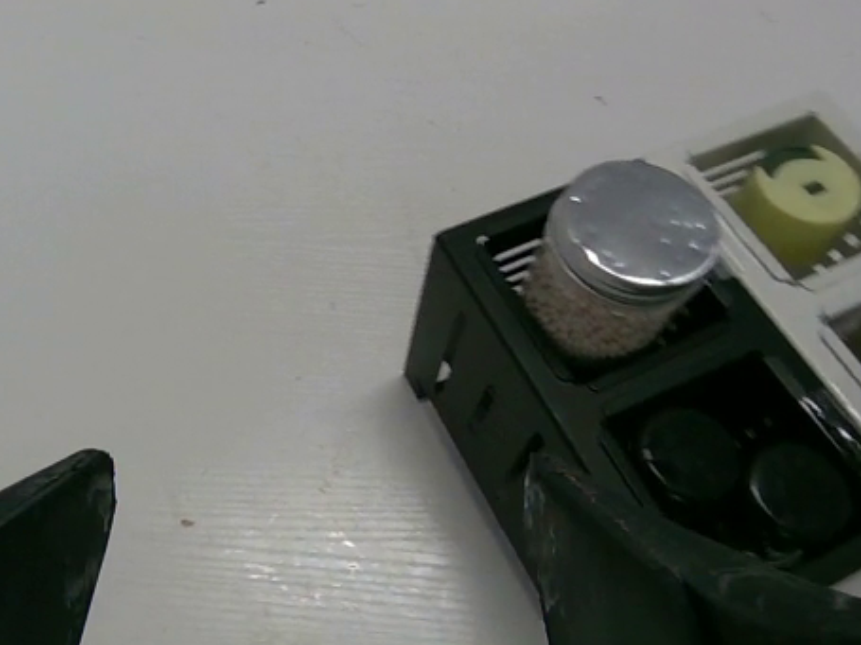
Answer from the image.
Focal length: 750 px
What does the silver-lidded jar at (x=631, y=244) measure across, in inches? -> 2.9in
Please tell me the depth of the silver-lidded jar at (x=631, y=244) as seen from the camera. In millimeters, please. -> 257mm
